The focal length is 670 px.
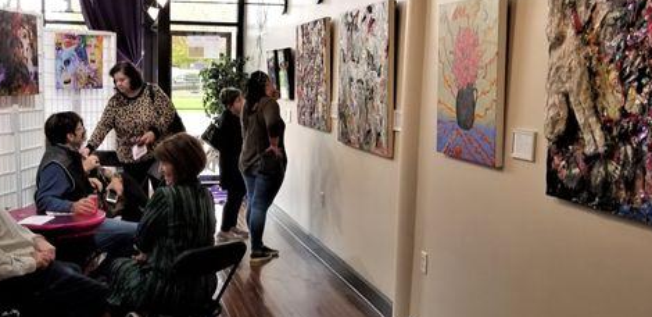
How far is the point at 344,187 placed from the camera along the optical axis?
5175 mm

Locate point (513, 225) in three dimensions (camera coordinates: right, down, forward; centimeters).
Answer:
(81, 29, 293)

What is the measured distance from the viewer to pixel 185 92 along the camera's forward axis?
350 inches

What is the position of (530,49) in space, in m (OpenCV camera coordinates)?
(0.84, -0.45, 2.78)

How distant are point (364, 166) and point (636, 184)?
2639mm

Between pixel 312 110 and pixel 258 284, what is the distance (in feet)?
5.39

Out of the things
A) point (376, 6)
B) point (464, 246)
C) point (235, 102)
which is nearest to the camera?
point (464, 246)

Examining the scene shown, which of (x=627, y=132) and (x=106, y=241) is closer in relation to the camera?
(x=627, y=132)

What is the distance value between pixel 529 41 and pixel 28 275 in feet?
7.91

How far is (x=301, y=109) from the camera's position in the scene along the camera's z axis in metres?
6.17

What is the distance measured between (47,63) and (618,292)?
16.8 feet

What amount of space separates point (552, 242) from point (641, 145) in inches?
25.9

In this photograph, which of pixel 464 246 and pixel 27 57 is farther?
pixel 27 57

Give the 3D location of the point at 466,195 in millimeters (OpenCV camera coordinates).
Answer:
(690, 180, 3303)

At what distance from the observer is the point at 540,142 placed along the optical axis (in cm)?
273

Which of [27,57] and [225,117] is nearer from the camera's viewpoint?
[27,57]

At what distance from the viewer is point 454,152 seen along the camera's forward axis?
10.9ft

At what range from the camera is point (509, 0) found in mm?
2918

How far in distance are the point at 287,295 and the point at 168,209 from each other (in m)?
2.00

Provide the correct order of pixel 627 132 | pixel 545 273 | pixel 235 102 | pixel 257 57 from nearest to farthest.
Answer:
1. pixel 627 132
2. pixel 545 273
3. pixel 235 102
4. pixel 257 57

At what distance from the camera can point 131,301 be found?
293cm

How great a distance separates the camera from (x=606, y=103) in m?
2.29

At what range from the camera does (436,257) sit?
3.62 meters
